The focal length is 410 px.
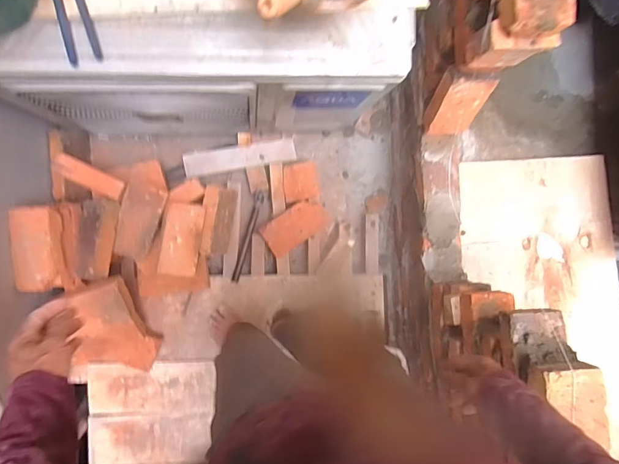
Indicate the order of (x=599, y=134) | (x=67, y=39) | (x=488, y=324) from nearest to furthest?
(x=67, y=39)
(x=488, y=324)
(x=599, y=134)

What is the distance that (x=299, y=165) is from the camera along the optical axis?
3.874ft

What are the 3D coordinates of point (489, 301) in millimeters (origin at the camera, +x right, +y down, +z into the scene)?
(366, 141, 853)

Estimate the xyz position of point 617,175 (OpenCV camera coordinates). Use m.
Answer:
(0.927, -0.170, 1.275)

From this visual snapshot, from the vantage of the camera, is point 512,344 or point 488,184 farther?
point 488,184

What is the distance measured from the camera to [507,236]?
3.873ft

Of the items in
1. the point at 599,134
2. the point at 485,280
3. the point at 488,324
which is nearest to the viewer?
the point at 488,324

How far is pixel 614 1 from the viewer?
1.005m

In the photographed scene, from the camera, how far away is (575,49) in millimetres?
1203

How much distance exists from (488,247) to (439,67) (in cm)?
52.3

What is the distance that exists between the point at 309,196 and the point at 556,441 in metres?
0.863

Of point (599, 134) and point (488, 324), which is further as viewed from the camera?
point (599, 134)

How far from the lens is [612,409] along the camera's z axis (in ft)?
4.006

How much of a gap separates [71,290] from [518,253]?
3.906 ft

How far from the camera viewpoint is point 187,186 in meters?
1.101

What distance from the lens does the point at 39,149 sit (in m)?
1.066

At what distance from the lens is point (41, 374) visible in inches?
16.02

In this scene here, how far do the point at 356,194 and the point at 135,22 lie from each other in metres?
0.789

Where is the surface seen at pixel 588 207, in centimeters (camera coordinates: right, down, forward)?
(78.2, -6.9, 118.6)

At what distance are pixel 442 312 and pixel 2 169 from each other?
1.086m

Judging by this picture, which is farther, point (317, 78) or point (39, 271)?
point (39, 271)

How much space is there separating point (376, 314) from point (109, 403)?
796 mm

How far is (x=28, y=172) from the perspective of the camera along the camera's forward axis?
40.21 inches
